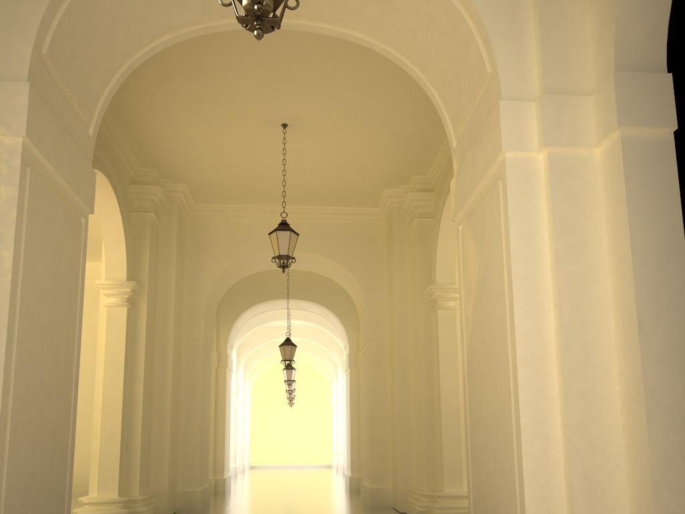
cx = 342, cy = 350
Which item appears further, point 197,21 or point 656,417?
point 197,21

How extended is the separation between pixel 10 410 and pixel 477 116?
4.46m

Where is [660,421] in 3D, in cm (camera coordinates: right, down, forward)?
(211, 47, 389)

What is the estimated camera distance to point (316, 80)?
8559mm

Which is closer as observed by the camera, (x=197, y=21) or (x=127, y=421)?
(x=197, y=21)

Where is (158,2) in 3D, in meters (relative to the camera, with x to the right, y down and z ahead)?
(-1.69, -3.21, 5.40)

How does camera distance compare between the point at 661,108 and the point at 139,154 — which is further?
the point at 139,154

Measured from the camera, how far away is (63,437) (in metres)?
5.02

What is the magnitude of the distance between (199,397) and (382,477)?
4.26 metres

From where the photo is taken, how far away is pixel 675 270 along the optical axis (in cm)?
408

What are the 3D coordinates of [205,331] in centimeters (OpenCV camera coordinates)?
(-299, -41, 1282)

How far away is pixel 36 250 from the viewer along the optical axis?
177 inches

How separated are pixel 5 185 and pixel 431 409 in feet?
27.1

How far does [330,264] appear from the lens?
13509 mm

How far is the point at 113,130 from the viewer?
9.68 meters

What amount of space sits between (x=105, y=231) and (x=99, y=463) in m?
4.03

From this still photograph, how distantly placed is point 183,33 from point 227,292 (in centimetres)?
1173

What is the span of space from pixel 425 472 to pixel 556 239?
23.5 ft

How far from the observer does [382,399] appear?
41.8 ft

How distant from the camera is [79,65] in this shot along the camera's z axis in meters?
5.11

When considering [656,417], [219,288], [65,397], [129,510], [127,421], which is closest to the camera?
[656,417]

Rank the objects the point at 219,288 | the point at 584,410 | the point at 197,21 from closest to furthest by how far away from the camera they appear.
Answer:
the point at 584,410 → the point at 197,21 → the point at 219,288

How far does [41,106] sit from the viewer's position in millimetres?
4498
